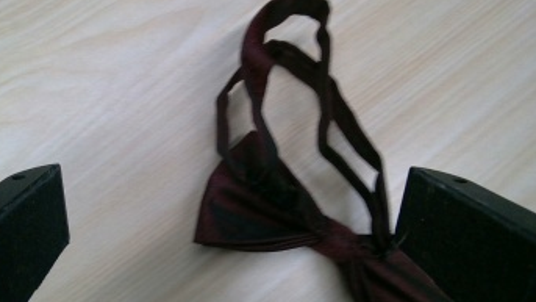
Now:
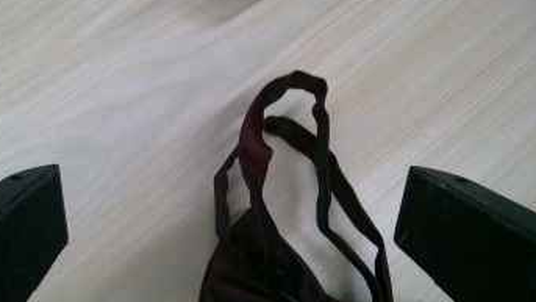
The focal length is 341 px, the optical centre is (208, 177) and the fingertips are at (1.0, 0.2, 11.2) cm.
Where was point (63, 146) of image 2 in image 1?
[65, 68]
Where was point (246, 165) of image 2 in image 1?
[247, 75]
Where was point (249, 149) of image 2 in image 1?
[250, 57]
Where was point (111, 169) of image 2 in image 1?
[115, 91]
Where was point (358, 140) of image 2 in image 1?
[362, 72]
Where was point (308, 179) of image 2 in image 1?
[310, 108]
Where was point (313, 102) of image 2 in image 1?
[316, 29]
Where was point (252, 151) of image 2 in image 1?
[253, 59]
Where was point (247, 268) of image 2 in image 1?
[247, 182]
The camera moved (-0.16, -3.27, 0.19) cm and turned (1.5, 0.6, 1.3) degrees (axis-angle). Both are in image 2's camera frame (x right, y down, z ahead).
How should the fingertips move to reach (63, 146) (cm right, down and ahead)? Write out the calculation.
In image 1: (65, 68)
Lens distortion: small
Corrected for the turn = (65, 68) rotated by (-1.5, -0.6, -1.3) degrees = (60, 81)
Disparity in y = 81 - 146 = -65 px
Pixels from centre = 81 - 177 = -96 px
Depth = (focal length * move down - pixels from centre * move ahead) / disparity = (341 * (-3.27) - (-96) * 0.19) / (-65) = (-1115.07 - (-18.24)) / (-65) = -1096.83 / (-65) = 16.9 cm
Right of the camera = (x - centre x) * depth / focal length = (63 - 208) * 16.9 / 341 = -7.2 cm
Down from the camera = (y - centre y) * depth / focal length = (146 - 177) * 16.9 / 341 = -1.5 cm
Offset = (right, down, depth) - fingertips = (-7.2, -1.5, 16.9) - (1.0, 0.2, 11.2) = (-8.2, -1.7, 5.7) cm
Is that point where the fingertips would close? no
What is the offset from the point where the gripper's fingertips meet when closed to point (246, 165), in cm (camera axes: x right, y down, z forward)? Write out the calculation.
In image 1: (247, 75)
Lens distortion: small
Corrected for the turn = (247, 75) rotated by (-1.5, -0.6, -1.3) degrees = (241, 84)
Disparity in y = 84 - 165 = -81 px
Pixels from centre = 84 - 177 = -93 px
Depth = (focal length * move down - pixels from centre * move ahead) / disparity = (341 * (-3.27) - (-93) * 0.19) / (-81) = (-1115.07 - (-17.67)) / (-81) = -1097.4 / (-81) = 13.5 cm
Right of the camera = (x - centre x) * depth / focal length = (246 - 208) * 13.5 / 341 = 1.5 cm
Down from the camera = (y - centre y) * depth / focal length = (165 - 177) * 13.5 / 341 = -0.5 cm
Offset = (right, down, depth) - fingertips = (1.5, -0.5, 13.5) - (1.0, 0.2, 11.2) = (0.5, -0.7, 2.3) cm
Is that point where the fingertips would close? no
